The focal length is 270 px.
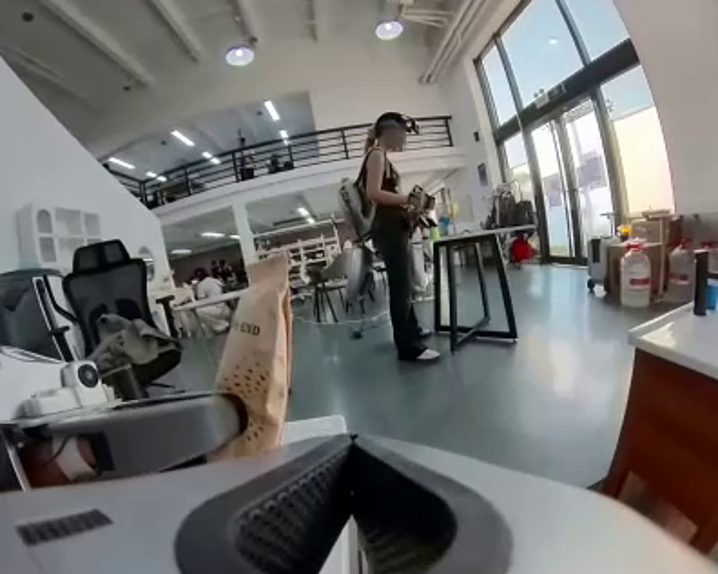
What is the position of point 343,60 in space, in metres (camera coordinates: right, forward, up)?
(-0.336, 5.469, 5.323)

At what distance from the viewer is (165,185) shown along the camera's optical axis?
5.812 m

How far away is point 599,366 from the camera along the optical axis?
1.147 m

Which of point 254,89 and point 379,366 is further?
point 254,89

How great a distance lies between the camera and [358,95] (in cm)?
571.9

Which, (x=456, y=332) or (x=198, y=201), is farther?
(x=198, y=201)

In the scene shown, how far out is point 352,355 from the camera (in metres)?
1.982

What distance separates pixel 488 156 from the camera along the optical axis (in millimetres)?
4958

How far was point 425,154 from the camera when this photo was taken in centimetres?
577.0

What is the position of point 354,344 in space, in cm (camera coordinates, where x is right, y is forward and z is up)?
(-3.8, 221.3, -47.5)

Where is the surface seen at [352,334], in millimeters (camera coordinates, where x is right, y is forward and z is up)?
(-59, 2494, -433)

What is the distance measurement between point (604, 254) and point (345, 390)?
2.733 metres

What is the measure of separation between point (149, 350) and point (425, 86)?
7452 millimetres

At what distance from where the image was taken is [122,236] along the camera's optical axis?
115.27 inches

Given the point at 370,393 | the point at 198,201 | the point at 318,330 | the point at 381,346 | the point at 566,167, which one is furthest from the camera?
the point at 198,201

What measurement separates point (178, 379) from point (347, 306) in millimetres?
2216

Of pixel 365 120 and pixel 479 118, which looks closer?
pixel 479 118

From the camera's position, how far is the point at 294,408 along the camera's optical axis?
137.6 centimetres

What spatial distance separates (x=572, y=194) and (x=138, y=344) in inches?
202.99

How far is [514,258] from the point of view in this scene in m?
4.497

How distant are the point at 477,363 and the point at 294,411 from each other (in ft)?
3.540

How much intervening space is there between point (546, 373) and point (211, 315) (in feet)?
12.931

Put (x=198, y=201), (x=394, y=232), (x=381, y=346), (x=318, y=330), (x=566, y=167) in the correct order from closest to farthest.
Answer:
(x=394, y=232) → (x=381, y=346) → (x=318, y=330) → (x=566, y=167) → (x=198, y=201)
